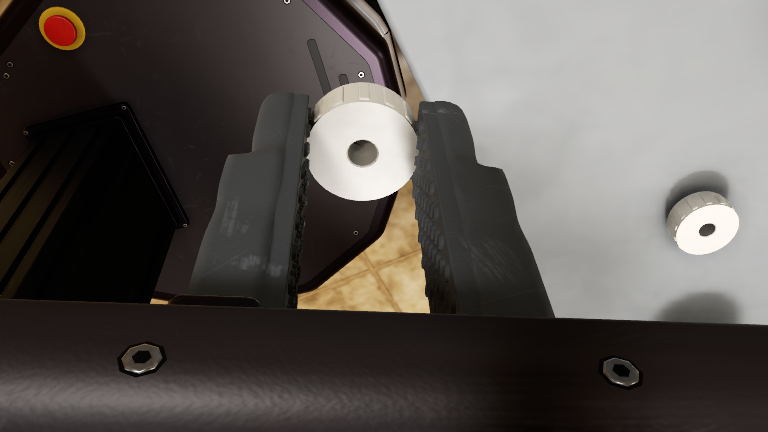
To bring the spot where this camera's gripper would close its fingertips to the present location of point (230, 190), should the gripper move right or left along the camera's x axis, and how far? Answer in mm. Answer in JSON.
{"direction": "left", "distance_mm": 22}

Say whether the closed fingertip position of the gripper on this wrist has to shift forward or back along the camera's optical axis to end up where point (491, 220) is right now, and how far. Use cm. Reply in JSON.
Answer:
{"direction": "back", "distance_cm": 4.4}

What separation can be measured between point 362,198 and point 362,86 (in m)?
0.026

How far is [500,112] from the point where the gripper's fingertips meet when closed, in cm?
11.6

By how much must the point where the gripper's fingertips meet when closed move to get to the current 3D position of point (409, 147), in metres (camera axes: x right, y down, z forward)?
(0.011, 0.004, -0.008)

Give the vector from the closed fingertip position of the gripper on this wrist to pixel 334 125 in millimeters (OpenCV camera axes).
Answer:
(-6, -1, -12)

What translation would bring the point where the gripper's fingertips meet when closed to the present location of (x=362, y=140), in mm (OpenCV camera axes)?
(0, 1, 4)

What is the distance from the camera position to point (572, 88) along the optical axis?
0.854ft

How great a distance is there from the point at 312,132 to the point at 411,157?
2.3 centimetres

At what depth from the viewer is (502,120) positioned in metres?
0.267

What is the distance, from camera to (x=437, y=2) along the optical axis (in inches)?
9.42

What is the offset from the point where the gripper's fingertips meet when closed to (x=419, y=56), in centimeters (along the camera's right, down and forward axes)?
(1.8, -3.9, 8.8)

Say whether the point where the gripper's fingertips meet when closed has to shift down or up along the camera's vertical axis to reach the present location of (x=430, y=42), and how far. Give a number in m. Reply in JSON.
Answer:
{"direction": "up", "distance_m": 0.043}

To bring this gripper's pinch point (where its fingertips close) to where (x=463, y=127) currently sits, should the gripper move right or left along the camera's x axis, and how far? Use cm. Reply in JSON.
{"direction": "right", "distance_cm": 2.2}

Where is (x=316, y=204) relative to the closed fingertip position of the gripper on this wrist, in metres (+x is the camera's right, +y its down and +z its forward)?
(-0.082, 0.004, 0.724)

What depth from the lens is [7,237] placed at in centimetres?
61.6

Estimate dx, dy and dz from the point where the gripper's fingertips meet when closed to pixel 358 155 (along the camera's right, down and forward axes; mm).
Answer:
(-1, 5, -2)

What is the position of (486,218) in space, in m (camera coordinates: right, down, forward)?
(0.018, 0.000, 0.119)

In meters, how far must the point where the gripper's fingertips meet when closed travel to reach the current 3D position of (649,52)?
0.143

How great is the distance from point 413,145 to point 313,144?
0.022m
